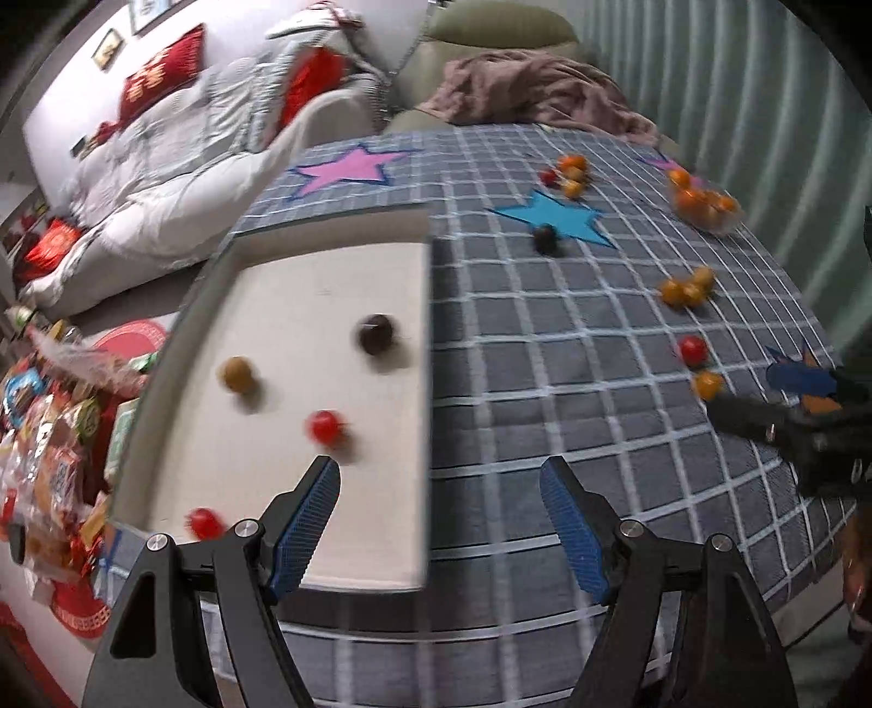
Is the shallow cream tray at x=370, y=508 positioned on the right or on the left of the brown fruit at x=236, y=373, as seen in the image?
right
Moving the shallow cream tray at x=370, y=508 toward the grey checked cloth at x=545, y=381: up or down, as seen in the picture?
up
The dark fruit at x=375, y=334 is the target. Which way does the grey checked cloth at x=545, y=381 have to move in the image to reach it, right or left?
left
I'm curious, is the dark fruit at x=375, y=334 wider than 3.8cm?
nope
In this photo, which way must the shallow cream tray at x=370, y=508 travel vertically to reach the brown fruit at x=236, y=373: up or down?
up
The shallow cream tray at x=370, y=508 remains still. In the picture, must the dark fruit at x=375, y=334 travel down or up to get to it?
down
